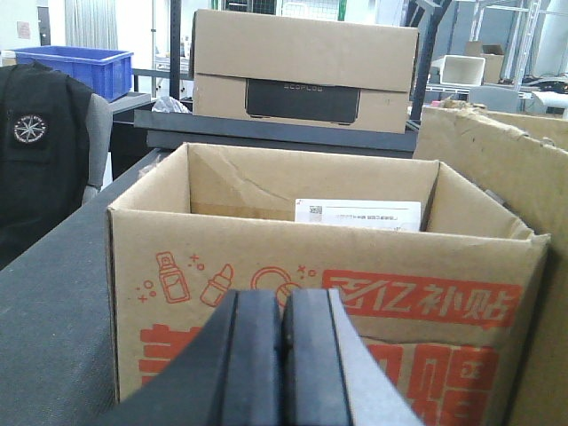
I wonder if the black label seen at 302,102 is further away from the camera than the spot at 154,382.
yes
I wonder if the plain box seen at 524,151 is further away from the camera than the black jacket seen at 44,151.
no
I wonder if the spot at 395,187 is further away from the camera than the spot at 61,278.
no
I wonder if the spot at 335,295 is further away from the camera than the spot at 104,390.
no
